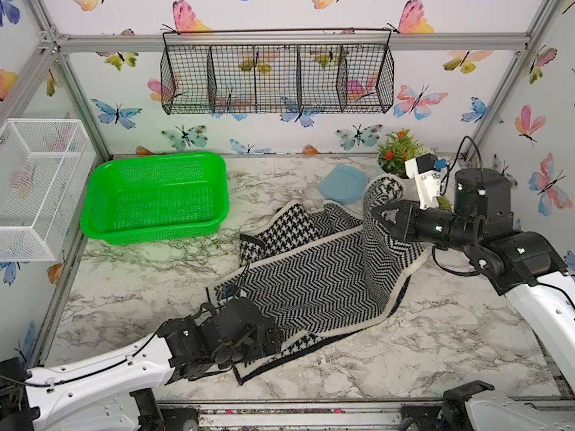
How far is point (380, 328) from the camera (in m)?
0.88
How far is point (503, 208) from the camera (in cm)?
51.8
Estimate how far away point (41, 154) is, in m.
0.81
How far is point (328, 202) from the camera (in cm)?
105.4
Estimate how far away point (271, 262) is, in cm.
93.4
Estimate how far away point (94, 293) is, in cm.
94.1
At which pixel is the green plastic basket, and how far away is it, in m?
(132, 199), 1.123 m
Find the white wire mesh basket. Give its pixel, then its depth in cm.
(27, 182), 77.9 cm
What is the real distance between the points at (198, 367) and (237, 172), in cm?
69.8
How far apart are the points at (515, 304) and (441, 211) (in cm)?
16.7
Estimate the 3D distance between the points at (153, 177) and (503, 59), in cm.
104.7
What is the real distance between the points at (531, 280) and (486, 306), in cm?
52.8
